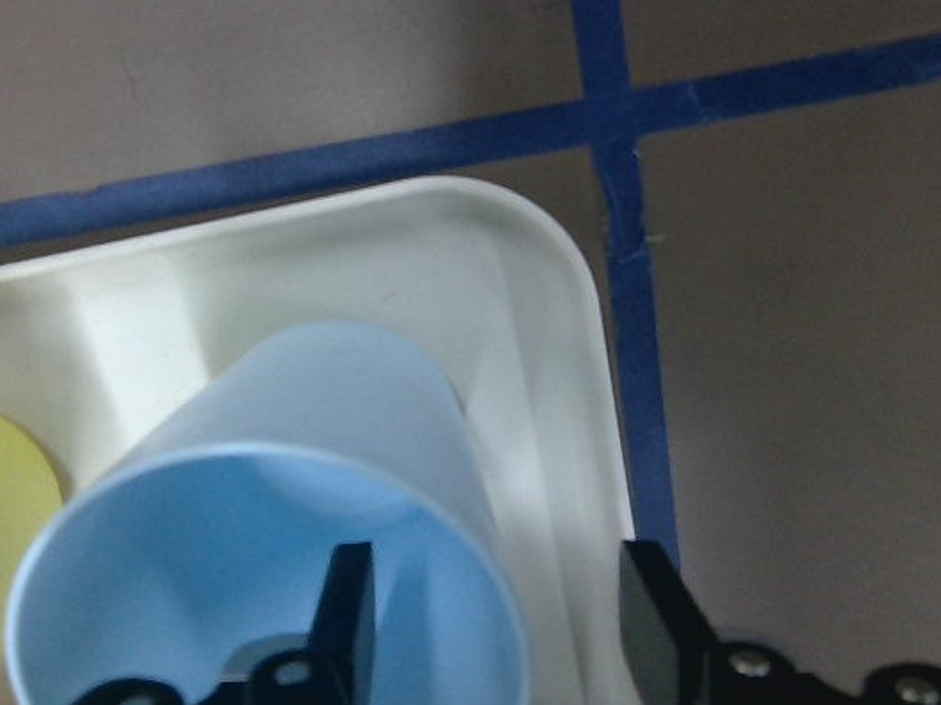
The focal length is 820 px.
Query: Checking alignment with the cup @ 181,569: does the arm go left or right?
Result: left
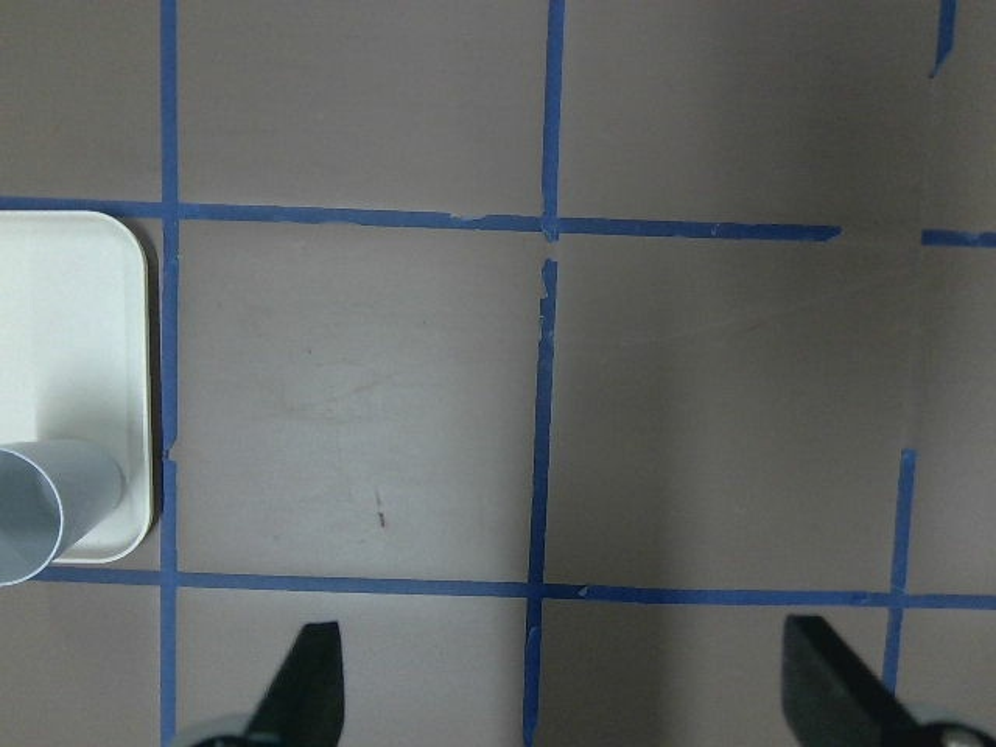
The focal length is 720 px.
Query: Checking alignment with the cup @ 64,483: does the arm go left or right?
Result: left
